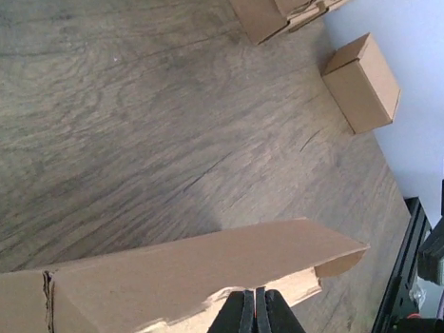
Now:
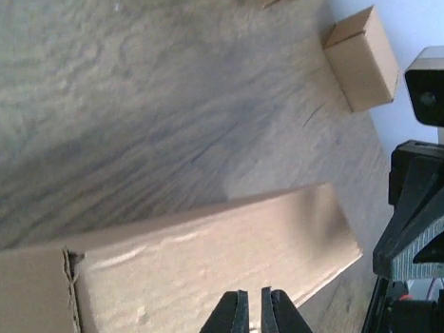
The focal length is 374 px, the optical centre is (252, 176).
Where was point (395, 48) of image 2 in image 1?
[396, 71]
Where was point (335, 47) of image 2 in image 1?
[332, 74]
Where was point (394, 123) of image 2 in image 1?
[400, 142]
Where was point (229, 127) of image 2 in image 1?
[222, 156]
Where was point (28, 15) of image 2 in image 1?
[38, 74]
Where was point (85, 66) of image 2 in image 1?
[86, 112]
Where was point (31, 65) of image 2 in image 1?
[40, 115]
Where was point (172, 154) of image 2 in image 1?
[166, 184]
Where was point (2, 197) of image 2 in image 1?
[13, 227]
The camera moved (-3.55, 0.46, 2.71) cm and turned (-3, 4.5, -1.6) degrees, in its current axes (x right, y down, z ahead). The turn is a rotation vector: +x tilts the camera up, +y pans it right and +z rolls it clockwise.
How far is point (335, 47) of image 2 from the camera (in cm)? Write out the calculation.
Same point in image 1: (332, 74)
Lens distortion: small
Corrected for the turn = (332, 74) rotated by (3, -4.5, 1.6) degrees = (306, 56)
Parallax in x = 306 - 335 = -29 px
Pixels from centre = 306 - 252 = 54 px
Depth = (focal length * move right - pixels from centre * move ahead) / parallax = (374 * (-3.55) - 54 * 2.71) / (-29) = (-1327.7 - 146.34) / (-29) = -1474.04 / (-29) = 50.8 cm
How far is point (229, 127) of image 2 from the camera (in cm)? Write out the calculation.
Same point in image 1: (222, 156)
Lens distortion: small
Corrected for the turn = (222, 156) rotated by (3, -4.5, 1.6) degrees = (193, 135)
Parallax in x = 193 - 229 = -36 px
Pixels from centre = 193 - 252 = -59 px
Depth = (focal length * move right - pixels from centre * move ahead) / parallax = (374 * (-3.55) - (-59) * 2.71) / (-36) = (-1327.7 - (-159.89)) / (-36) = -1167.81 / (-36) = 32.4 cm
